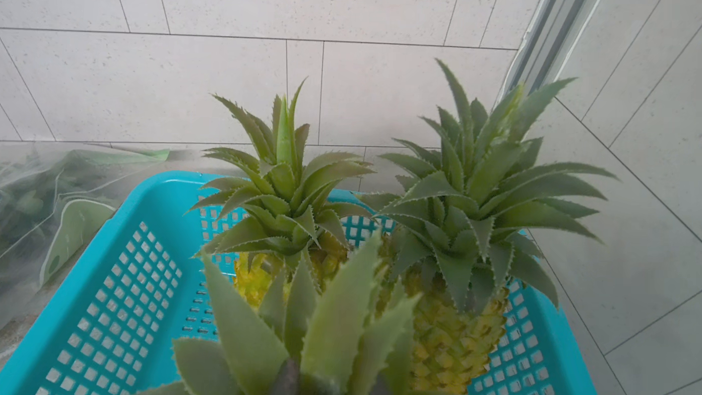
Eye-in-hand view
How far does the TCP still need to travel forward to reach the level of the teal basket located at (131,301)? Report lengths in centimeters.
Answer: 16.3 centimeters.
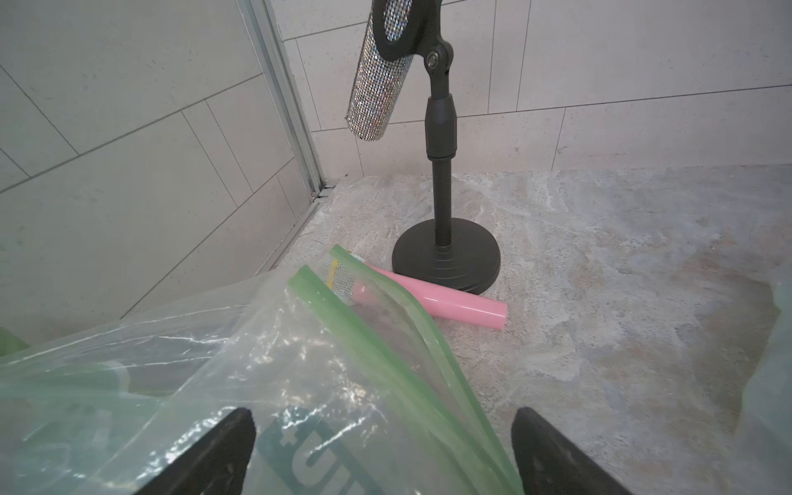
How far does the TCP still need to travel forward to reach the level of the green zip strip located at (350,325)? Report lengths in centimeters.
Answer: 2.9 centimeters.
